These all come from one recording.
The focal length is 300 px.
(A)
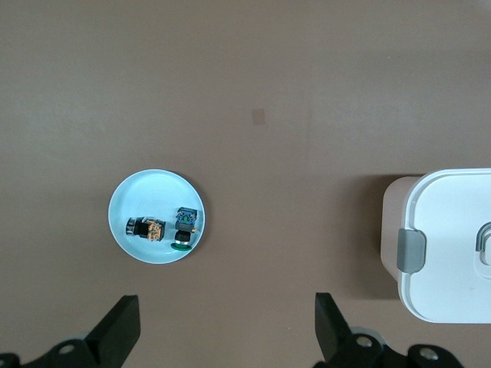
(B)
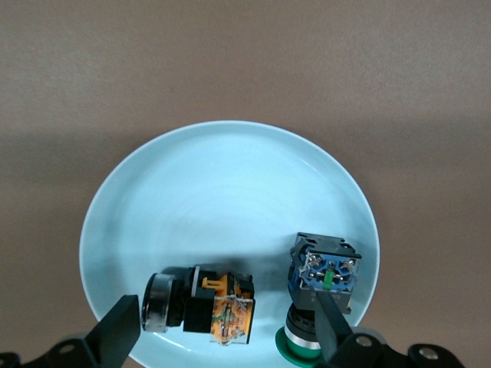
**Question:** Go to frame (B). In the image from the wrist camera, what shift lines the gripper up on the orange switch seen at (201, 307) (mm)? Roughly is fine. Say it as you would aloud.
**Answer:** Left seventeen millimetres / down eleven millimetres.

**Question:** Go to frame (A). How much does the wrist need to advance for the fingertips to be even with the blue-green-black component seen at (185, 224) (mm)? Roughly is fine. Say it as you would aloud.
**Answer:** Three hundred ninety-three millimetres.

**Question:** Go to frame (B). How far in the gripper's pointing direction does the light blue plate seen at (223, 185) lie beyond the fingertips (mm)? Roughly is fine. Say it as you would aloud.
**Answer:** Thirty-two millimetres.

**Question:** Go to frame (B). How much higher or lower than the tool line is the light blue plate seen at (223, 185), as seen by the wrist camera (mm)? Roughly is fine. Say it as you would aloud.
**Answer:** Up sixty-one millimetres.

